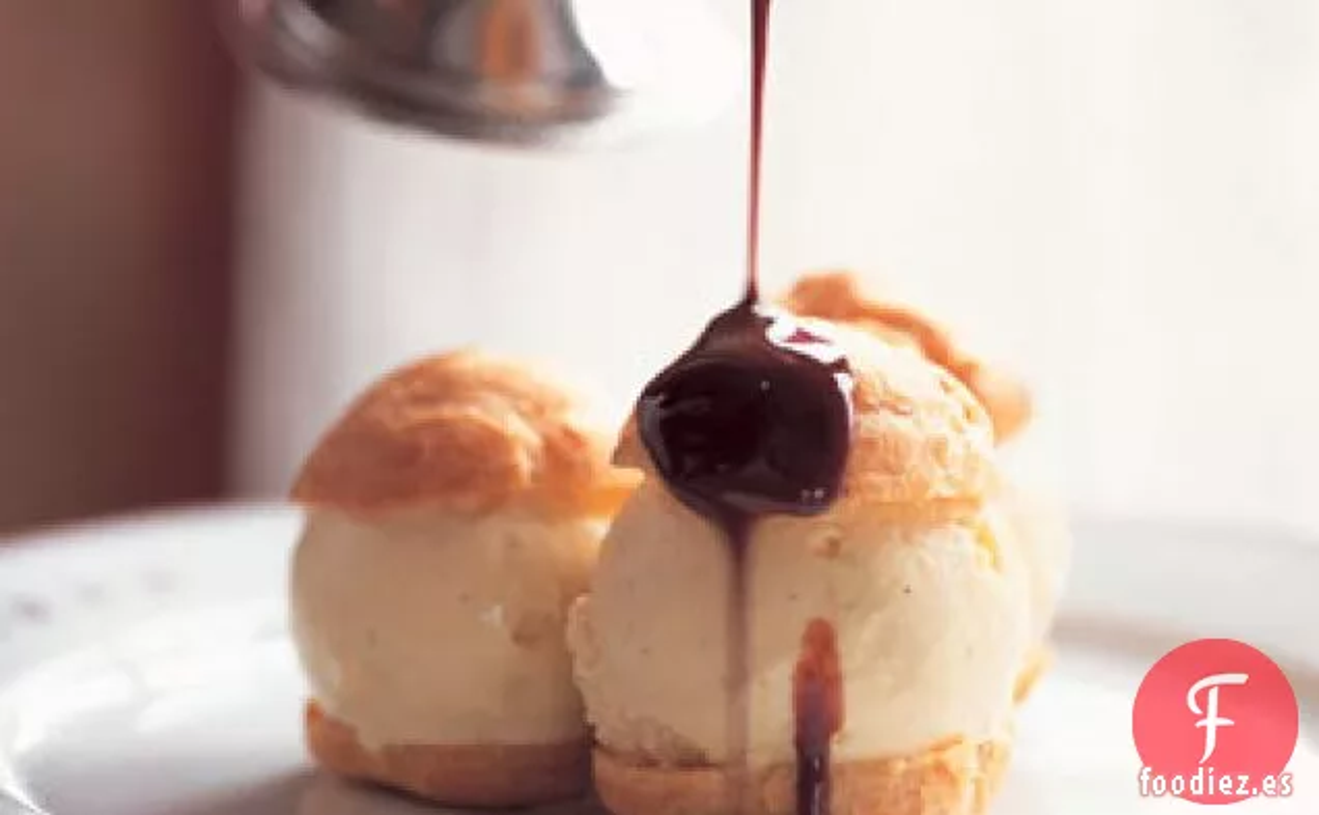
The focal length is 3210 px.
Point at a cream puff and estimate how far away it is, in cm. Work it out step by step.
Location: (453, 583)
Endpoints: (436, 799), (465, 351)
Span in pixels = sqrt((465 - 436)**2 + (799 - 351)**2) = 449 px
True span ~ 6.9 cm
Distance from the camera = focal length * true span / span in pixels = 3210 * 6.9 / 449 = 49.3 cm
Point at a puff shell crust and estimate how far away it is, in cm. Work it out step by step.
Location: (896, 434)
Endpoints: (635, 417), (992, 446)
Span in pixels = sqrt((992 - 635)**2 + (446 - 417)**2) = 358 px
True span ~ 5.1 cm
Distance from the camera = focal length * true span / span in pixels = 3210 * 5.1 / 358 = 45.7 cm
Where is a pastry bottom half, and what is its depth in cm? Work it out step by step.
Location: (453, 766)
Endpoints: (307, 747), (590, 782)
Span in pixels = sqrt((590 - 307)**2 + (782 - 747)**2) = 285 px
True span ~ 4.4 cm
Distance from the camera = focal length * true span / span in pixels = 3210 * 4.4 / 285 = 49.6 cm
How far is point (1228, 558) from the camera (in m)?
0.597
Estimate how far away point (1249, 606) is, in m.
0.568
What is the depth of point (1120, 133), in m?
0.641
